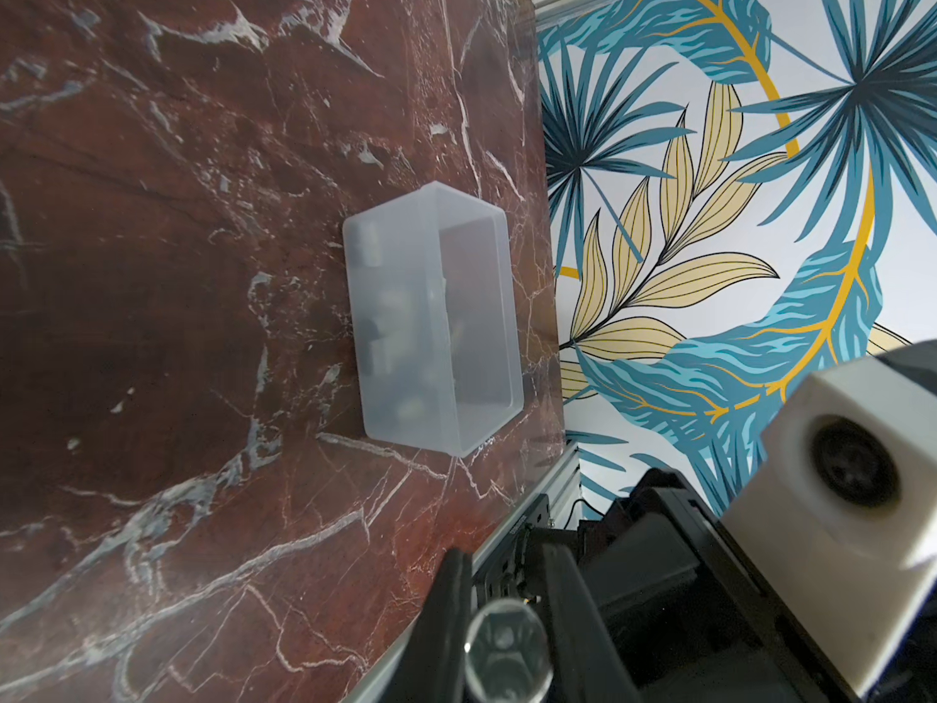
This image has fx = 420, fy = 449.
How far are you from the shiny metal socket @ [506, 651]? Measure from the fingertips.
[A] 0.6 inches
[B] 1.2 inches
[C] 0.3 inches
B
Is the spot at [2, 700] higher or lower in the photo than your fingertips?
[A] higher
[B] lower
B
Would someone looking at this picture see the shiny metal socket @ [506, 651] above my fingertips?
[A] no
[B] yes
A
